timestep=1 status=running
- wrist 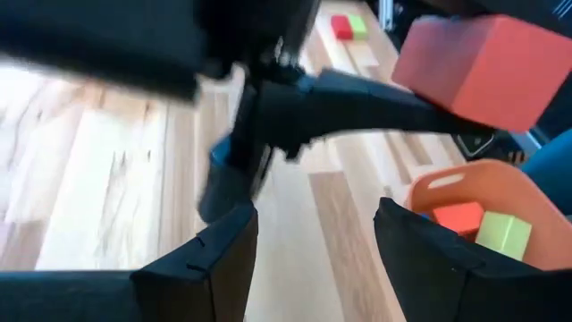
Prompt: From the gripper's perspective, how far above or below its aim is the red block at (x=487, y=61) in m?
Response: 0.055 up

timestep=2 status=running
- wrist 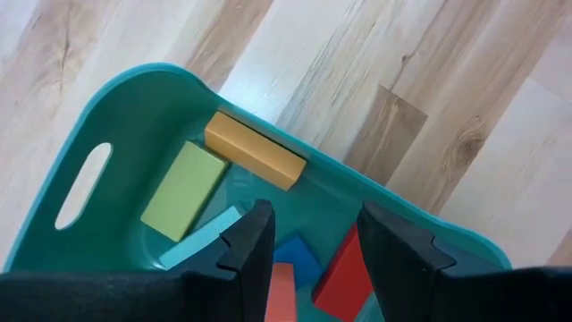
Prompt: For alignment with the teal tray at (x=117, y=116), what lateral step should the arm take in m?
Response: 0.089 to the left

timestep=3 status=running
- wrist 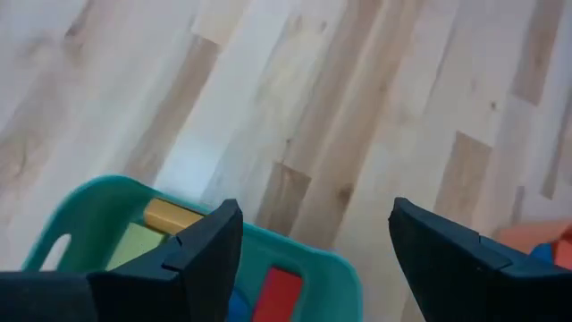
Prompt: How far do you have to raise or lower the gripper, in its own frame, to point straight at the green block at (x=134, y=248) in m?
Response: 0.088 down

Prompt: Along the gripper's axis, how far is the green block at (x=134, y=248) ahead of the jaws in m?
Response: 0.099

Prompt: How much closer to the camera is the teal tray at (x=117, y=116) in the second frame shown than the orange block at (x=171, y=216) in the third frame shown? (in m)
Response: 0.095

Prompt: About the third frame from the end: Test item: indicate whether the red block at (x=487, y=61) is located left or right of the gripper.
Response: right

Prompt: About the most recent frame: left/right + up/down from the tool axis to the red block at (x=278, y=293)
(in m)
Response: 0.019 to the left, 0.132 down

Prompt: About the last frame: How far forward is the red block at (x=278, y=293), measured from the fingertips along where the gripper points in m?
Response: 0.098

